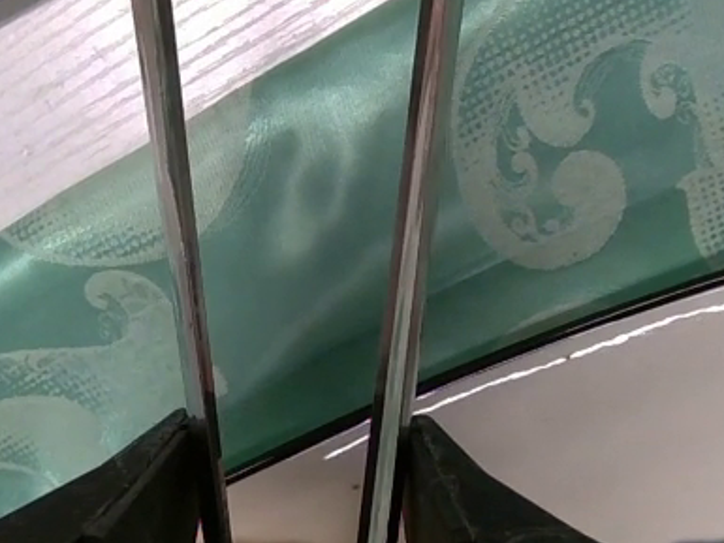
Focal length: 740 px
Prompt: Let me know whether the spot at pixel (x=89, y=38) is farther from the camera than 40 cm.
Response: no

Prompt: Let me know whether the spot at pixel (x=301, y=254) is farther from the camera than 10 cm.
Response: yes

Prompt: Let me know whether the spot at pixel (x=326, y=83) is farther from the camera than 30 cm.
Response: no

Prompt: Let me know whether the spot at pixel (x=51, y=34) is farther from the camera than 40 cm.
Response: no

